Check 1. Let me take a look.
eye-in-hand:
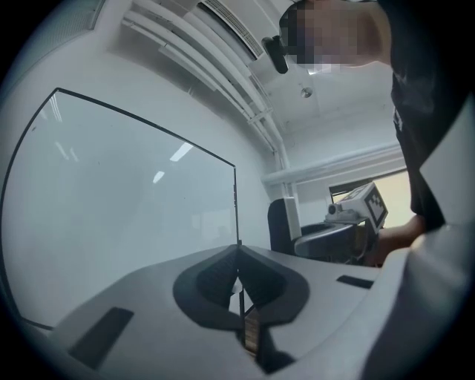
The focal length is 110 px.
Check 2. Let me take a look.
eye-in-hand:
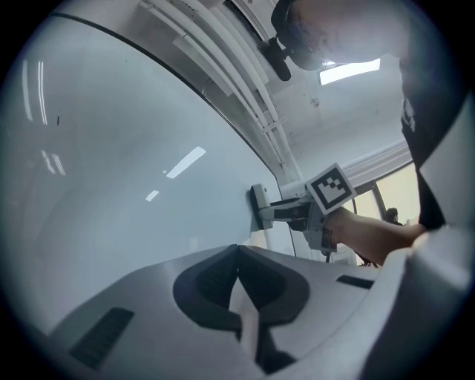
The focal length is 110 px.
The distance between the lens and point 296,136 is 243.4 cm.
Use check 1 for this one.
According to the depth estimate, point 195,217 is 55.6 cm from the camera.
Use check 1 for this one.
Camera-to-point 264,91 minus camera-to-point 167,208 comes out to 104.3 cm.
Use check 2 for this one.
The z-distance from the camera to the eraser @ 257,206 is 26.5 cm.
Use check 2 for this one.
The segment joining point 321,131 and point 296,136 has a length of 64.9 cm.
